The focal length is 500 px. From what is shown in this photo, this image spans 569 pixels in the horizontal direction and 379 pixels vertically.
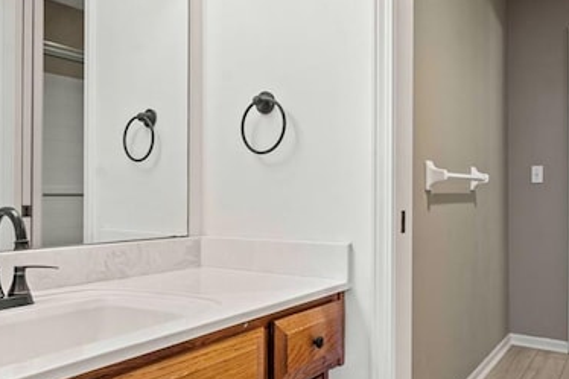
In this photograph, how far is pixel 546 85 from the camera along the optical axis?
3.06 metres

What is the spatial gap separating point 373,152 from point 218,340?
0.62m

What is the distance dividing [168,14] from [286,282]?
3.00 ft

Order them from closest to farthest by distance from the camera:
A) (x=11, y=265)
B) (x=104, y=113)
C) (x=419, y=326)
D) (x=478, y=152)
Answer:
(x=11, y=265) → (x=104, y=113) → (x=419, y=326) → (x=478, y=152)

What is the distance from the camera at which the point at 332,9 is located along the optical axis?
1369mm

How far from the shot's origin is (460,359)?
2.36 metres

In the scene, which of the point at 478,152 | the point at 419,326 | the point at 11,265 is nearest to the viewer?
the point at 11,265

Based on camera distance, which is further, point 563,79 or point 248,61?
point 563,79

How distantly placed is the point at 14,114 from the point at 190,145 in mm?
510

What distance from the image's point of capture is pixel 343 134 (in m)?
1.35

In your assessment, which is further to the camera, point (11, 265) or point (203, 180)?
point (203, 180)

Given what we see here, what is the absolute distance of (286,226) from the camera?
146cm

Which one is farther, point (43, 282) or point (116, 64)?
point (116, 64)

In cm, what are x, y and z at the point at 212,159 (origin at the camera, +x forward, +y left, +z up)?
(165, 23, 10)

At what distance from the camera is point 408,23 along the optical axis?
1383mm

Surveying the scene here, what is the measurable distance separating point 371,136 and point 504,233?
87.5 inches

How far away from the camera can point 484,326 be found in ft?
8.92

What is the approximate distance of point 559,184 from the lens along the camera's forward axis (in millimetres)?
3011

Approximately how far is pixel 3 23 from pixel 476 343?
2.47 m

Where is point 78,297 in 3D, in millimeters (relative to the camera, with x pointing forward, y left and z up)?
(1215, 464, -246)

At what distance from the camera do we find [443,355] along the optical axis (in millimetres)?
2188

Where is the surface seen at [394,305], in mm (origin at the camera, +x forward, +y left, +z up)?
(1322, -298, -310)

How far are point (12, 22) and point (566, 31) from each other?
3.05 metres
